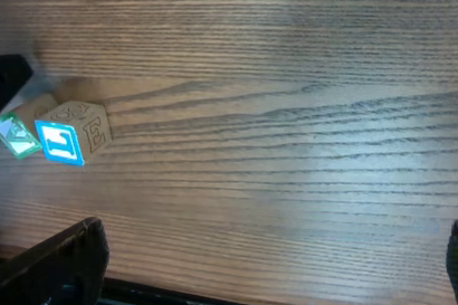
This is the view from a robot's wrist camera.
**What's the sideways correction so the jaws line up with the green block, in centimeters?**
left by 17.5

